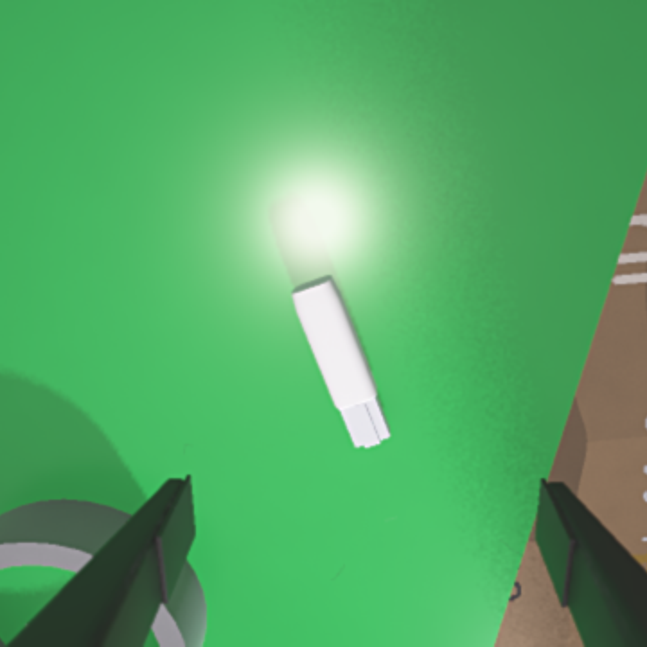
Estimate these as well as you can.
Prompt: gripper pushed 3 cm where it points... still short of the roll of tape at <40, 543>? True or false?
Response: true

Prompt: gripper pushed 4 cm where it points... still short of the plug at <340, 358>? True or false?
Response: true

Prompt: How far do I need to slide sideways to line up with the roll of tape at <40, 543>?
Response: Estimate: 10.3 cm to the left.

